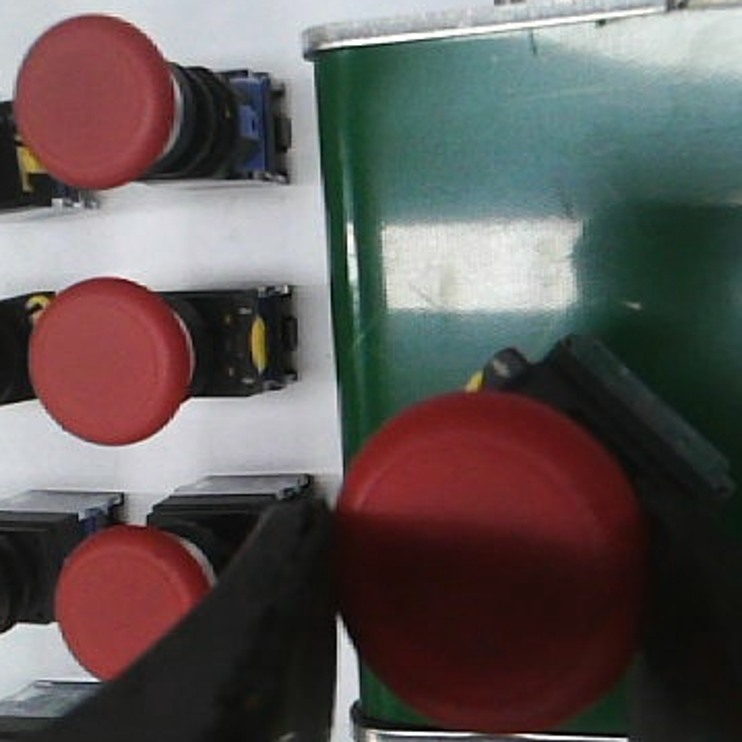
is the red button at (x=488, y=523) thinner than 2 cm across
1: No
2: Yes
1: No
